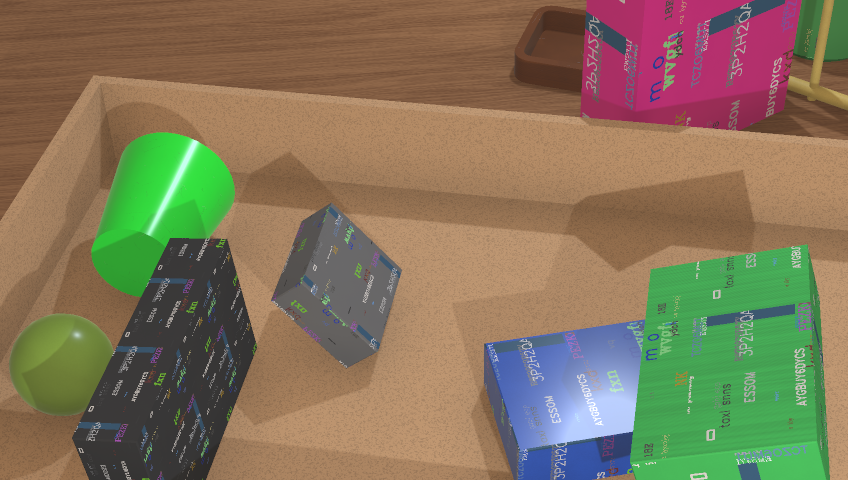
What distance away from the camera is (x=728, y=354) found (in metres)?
0.799

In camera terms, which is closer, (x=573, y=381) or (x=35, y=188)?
(x=573, y=381)

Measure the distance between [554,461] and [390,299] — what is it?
0.575ft

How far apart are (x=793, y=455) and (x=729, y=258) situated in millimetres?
179

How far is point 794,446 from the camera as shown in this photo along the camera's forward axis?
0.723 meters

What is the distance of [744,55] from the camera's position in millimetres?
1085

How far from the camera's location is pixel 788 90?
1175 mm

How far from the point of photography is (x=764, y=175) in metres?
1.016

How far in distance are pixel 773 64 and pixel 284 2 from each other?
0.443 meters

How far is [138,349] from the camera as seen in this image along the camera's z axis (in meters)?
0.824

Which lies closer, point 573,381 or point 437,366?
point 573,381

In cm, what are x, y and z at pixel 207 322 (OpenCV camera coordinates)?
(-12.9, 4.9, 86.3)

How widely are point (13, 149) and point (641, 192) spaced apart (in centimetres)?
49.0

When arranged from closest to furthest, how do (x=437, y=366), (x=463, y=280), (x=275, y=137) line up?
1. (x=437, y=366)
2. (x=463, y=280)
3. (x=275, y=137)

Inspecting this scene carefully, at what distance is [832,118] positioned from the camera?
1.144 metres

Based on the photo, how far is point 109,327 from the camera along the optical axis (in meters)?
0.974

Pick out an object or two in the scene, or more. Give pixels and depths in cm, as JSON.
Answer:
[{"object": "cup", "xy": [158, 206], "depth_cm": 95.5}]

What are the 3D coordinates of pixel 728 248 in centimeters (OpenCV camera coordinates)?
(21.5, 0.6, 102.2)
